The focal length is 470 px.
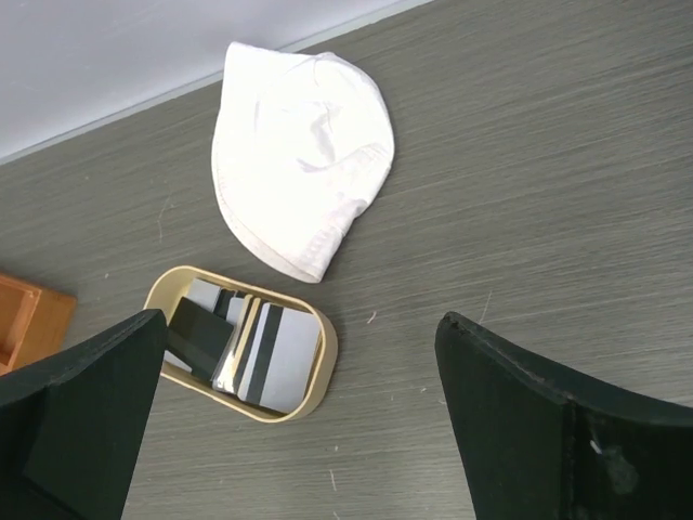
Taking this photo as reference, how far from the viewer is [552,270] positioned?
37.1 centimetres

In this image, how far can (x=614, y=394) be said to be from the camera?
85 millimetres

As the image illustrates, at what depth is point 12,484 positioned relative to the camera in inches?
2.69

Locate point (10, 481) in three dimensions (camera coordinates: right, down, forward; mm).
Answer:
(-53, 35, 68)

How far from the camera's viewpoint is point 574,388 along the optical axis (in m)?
0.087

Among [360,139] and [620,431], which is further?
[360,139]

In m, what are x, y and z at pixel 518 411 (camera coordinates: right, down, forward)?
(0.034, 0.030, 0.096)

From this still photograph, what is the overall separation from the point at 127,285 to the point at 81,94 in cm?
25.5

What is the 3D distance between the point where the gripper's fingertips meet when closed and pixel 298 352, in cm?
25.4

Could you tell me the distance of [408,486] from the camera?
359 millimetres

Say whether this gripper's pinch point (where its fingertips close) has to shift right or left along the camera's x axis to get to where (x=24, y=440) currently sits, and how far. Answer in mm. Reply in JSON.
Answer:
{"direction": "left", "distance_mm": 37}

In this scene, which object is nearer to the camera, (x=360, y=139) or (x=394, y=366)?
(x=394, y=366)

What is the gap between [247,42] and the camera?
51.7 centimetres

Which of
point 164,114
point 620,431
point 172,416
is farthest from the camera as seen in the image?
point 164,114

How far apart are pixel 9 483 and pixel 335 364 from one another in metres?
0.342

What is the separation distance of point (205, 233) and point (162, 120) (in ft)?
0.558

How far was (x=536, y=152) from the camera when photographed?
1.315 ft

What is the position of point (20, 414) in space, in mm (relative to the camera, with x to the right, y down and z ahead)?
(-53, 25, 71)

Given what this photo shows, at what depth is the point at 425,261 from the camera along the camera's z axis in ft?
1.325

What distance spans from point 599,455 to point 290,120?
431mm

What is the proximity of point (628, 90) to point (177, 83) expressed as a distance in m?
0.467

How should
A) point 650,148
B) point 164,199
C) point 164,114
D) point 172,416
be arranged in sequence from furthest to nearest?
point 164,114 > point 164,199 > point 172,416 > point 650,148

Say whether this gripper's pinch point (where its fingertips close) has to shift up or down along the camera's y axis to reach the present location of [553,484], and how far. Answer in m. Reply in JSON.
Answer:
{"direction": "down", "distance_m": 0.019}

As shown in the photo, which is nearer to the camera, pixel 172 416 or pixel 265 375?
pixel 265 375

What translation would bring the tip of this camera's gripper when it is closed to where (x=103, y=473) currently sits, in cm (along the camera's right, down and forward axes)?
(-3.9, 2.8, -4.8)

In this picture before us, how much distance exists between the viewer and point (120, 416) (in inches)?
4.32

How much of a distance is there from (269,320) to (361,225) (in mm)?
119
